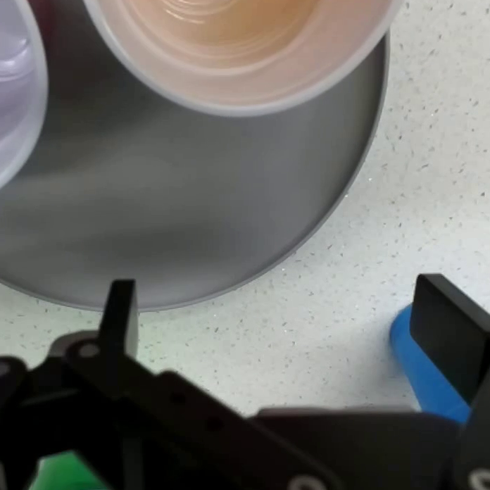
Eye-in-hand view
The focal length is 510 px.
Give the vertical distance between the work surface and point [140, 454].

21.4 cm.

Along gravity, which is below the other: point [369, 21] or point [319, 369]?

Point [319, 369].

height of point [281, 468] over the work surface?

23.0 cm.

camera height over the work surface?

27.4 cm.

